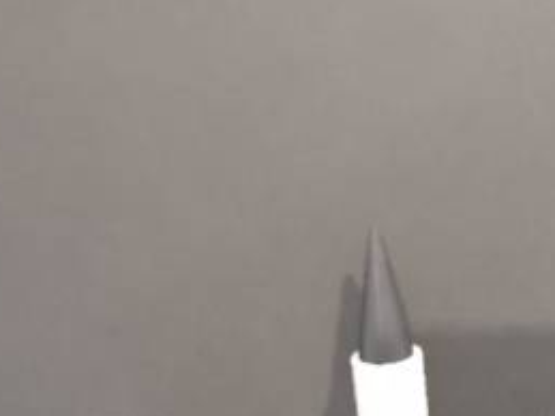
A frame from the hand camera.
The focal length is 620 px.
What's the as-the-crow-flies distance from the marker @ column 386, row 363 to pixel column 305, row 95, in mm? A rough figure will do. Answer in a sentence. My estimate is 62 mm.
Along the viewing direction, how far away is pixel column 305, row 95, in mm? A rough figure will do. Tell me briefly. About 142 mm.
For this image, determine the depth of pixel column 206, row 26. (in mm) A rough figure will do. Tell me briefly. Depth: 145 mm.
